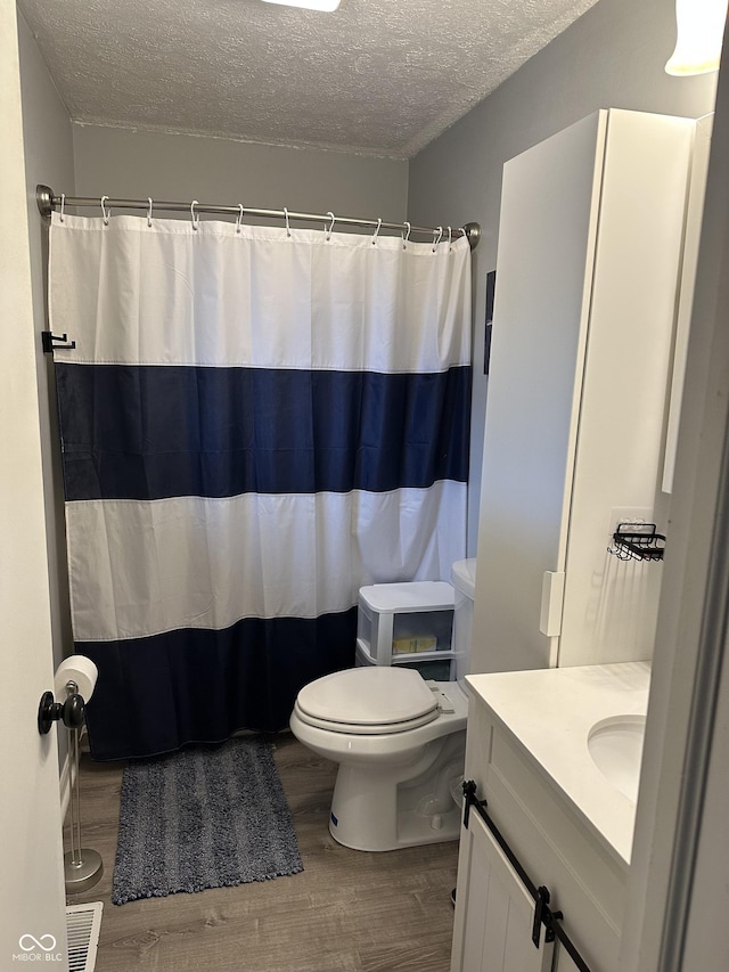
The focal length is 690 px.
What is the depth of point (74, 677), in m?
1.694
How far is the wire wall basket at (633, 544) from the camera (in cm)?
147.9
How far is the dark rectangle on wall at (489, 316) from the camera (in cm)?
242.2
